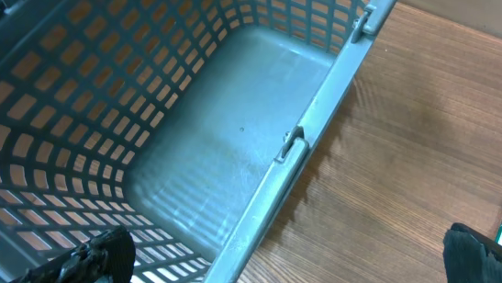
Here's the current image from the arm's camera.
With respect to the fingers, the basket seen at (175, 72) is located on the left.
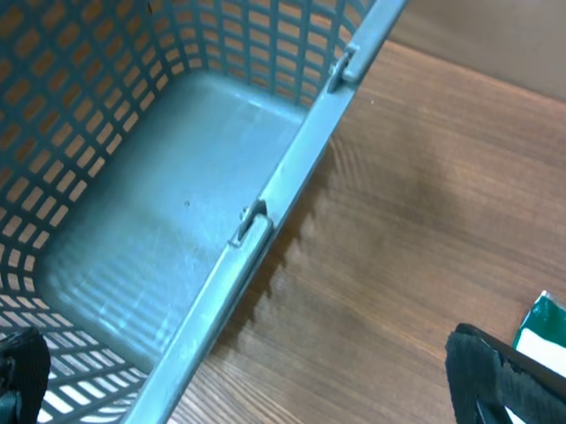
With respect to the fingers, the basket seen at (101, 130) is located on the left.
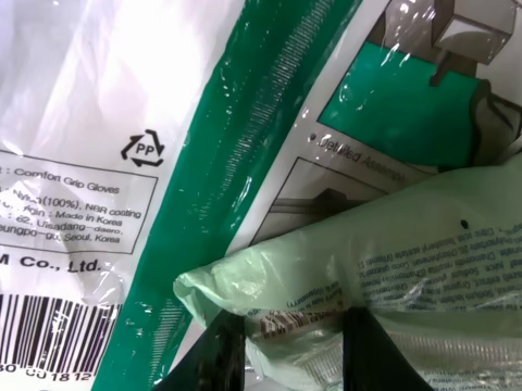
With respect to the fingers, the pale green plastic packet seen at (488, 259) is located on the right.
